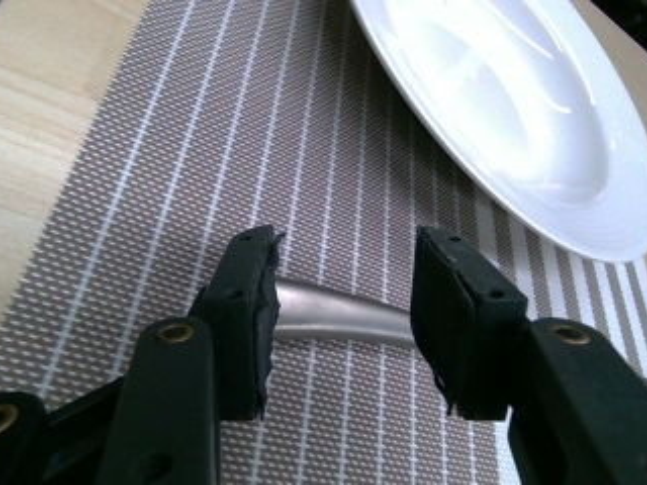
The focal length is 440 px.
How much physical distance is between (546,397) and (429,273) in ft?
0.118

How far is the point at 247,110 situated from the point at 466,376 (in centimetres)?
11.2

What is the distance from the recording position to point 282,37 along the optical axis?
0.572 ft

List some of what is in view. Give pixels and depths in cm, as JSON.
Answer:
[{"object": "striped placemat", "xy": [182, 170], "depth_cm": 12.8}]

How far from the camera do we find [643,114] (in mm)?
396

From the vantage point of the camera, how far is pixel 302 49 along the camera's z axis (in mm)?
178

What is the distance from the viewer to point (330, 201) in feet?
0.506

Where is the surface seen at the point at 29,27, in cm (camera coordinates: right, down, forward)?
(-8.2, -6.0, 11.9)

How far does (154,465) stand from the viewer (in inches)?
1.89

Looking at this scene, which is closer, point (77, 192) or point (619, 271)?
point (77, 192)

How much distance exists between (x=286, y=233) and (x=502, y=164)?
0.428 feet

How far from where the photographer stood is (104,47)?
0.425ft

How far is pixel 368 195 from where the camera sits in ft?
0.544

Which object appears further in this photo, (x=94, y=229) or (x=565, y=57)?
(x=565, y=57)

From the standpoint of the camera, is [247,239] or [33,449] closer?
[33,449]

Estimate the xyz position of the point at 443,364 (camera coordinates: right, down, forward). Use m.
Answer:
(0.023, 0.024, 0.086)

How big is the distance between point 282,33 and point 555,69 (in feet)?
0.579

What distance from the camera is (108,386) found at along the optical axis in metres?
0.064
